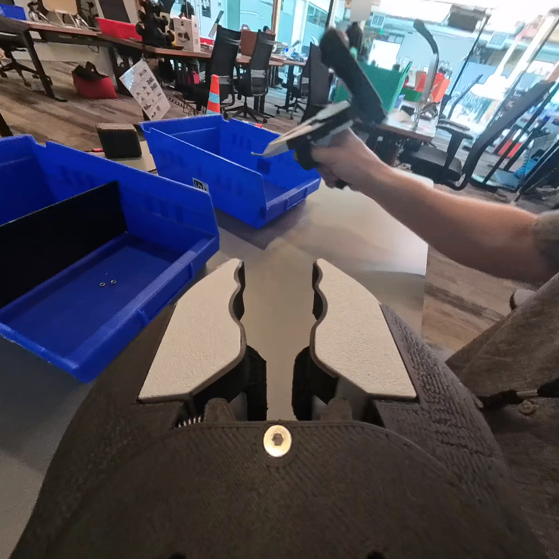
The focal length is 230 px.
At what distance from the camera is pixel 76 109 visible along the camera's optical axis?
2902 mm

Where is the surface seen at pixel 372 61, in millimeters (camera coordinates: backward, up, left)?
(-4245, 3939, -1684)

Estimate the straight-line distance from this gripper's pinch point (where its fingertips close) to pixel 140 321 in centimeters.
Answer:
15.9

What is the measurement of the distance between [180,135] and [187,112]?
3.832 m

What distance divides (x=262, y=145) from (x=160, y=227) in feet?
1.096

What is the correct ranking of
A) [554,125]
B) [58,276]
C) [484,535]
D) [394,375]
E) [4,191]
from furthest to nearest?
[554,125]
[4,191]
[58,276]
[394,375]
[484,535]

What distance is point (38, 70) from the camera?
2.914 m

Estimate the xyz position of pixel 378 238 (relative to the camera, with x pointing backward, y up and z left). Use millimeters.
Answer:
(-462, 81, -195)

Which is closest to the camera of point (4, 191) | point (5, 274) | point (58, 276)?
point (5, 274)

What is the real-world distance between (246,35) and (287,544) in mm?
4981

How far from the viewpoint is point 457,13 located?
1869mm

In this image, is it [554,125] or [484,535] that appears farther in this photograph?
[554,125]

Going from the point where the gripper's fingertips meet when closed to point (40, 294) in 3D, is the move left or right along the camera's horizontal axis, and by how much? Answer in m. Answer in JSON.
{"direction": "left", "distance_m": 0.267}

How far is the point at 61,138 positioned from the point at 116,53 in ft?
9.109

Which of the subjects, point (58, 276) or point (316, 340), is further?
point (58, 276)

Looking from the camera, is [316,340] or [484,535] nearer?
[484,535]

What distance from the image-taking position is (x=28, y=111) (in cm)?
263.5

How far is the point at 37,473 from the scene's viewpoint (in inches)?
6.52

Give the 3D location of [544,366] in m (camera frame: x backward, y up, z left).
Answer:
(-0.226, -0.084, -0.255)

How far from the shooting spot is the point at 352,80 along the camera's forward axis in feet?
0.991

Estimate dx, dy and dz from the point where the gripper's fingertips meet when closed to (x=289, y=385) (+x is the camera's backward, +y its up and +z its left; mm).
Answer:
(-91, -115, -10)

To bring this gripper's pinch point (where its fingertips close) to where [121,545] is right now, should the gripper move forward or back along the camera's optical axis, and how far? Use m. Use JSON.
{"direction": "back", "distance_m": 0.106}

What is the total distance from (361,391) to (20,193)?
48.4 centimetres

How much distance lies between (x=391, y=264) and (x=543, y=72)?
6550 millimetres

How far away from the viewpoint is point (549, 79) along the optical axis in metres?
3.935

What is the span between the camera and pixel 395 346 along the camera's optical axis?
7.5 cm

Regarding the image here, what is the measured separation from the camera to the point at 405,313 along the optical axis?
0.328m
